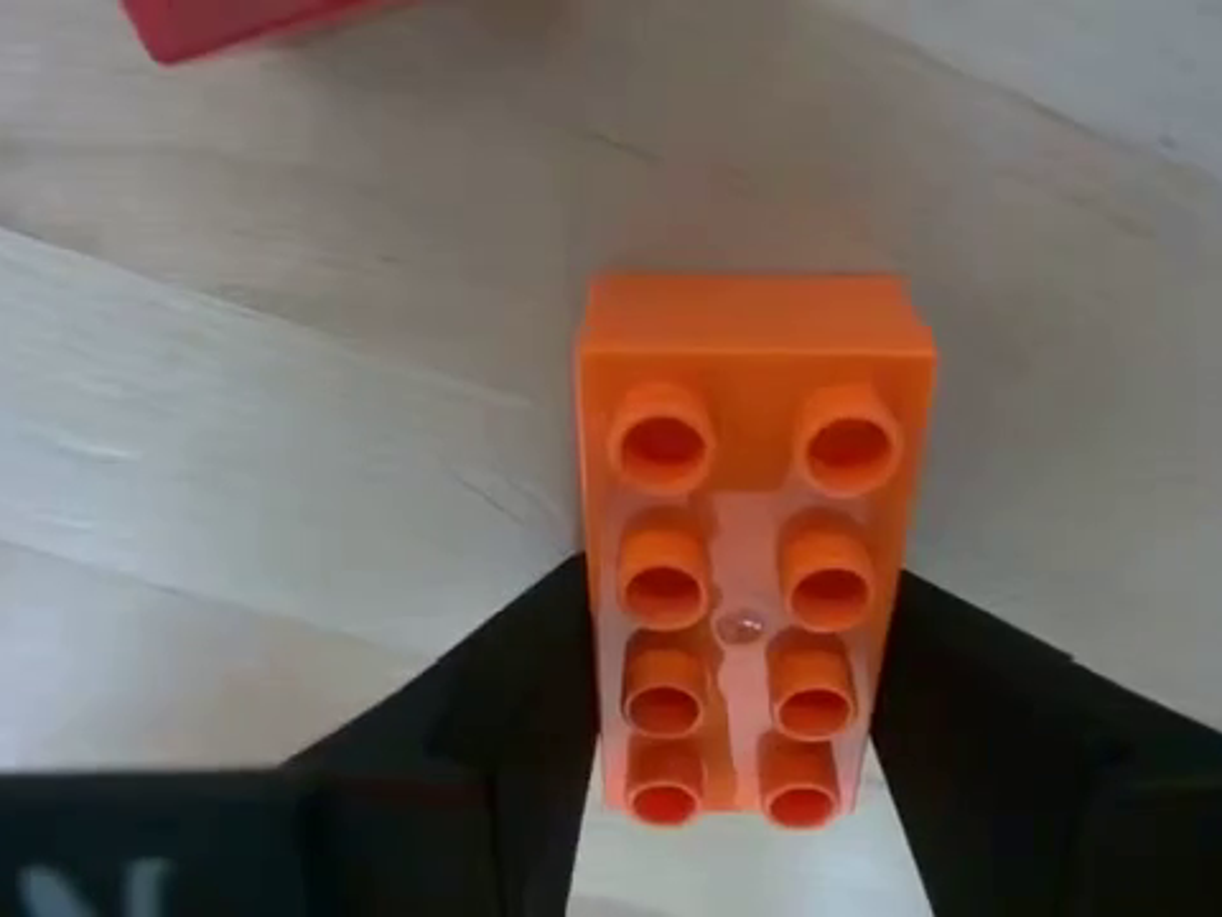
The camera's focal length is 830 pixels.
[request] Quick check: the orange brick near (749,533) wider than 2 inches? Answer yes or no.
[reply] no
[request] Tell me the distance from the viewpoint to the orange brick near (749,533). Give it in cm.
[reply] ~8.2 centimeters
